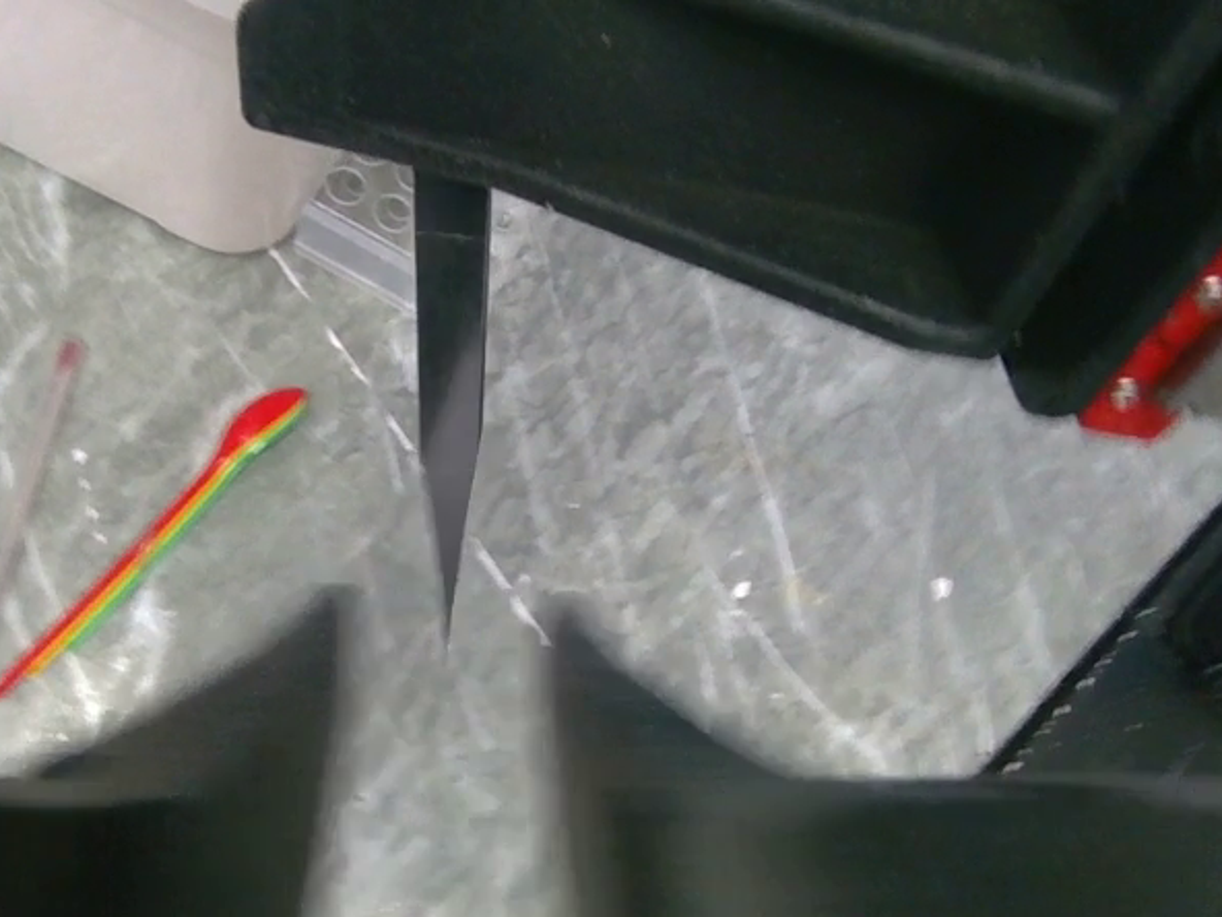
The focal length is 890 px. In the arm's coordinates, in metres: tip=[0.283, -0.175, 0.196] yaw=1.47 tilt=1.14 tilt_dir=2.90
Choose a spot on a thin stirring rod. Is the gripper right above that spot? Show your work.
Thin stirring rod: pixel (50, 414)
Spot straight below the gripper: (318, 659)
Offset right in the picture ≈ -0.097 m
Offset up in the picture ≈ 0.081 m
Picture right, in the arm's axes = (cos(yaw), sin(yaw)) = (cos(1.47), sin(1.47)) = (0.101, 0.995)
Picture up, in the arm's axes = (-sin(yaw), cos(yaw)) = (-0.995, 0.101)
Move = offset right · picture right + offset up · picture up = -0.097 · (0.101, 0.995) + 0.081 · (-0.995, 0.101) = (-0.090, -0.088) m
Target = tip + move = (0.283, -0.175) + (-0.090, -0.088) = (0.193, -0.263) m
Length of the move = √((-0.090)² + (-0.088)²) = 0.126 m
Lined up (within 0.02 m)? 0.126 ≥ 0.02, so no
